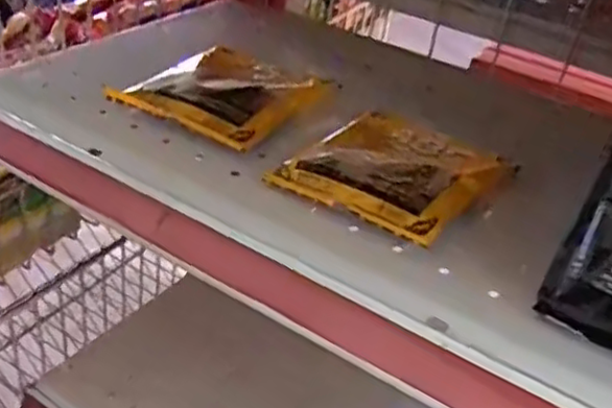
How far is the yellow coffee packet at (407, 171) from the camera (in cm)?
38.3
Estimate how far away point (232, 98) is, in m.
0.431
